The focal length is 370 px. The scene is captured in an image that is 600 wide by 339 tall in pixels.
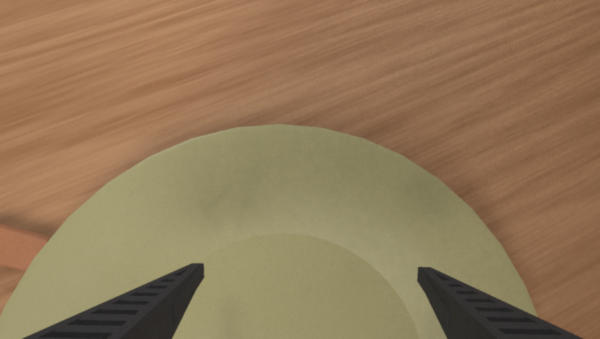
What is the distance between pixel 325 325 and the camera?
17.6 cm

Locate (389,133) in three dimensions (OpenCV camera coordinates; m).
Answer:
(0.050, -0.020, 0.207)

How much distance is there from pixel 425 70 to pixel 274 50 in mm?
89

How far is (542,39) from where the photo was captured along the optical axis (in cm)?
23.1

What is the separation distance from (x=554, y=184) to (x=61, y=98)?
0.273 m

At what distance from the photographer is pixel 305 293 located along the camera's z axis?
0.179m

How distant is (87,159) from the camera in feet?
0.616

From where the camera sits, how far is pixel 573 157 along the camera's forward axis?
0.214 metres

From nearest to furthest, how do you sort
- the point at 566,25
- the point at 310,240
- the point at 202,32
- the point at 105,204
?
the point at 105,204, the point at 310,240, the point at 202,32, the point at 566,25

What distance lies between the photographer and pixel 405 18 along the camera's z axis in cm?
22.5

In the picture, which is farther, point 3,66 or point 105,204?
point 3,66

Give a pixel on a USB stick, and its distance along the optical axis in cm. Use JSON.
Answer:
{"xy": [19, 246], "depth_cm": 16.8}

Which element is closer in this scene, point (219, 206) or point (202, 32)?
point (219, 206)

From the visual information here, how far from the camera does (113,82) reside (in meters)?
0.198

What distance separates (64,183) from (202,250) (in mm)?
77

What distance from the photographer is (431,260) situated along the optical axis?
0.181 meters

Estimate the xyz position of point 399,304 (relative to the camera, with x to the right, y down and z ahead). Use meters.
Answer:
(0.049, 0.067, 0.182)

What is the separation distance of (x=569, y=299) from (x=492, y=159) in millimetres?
82
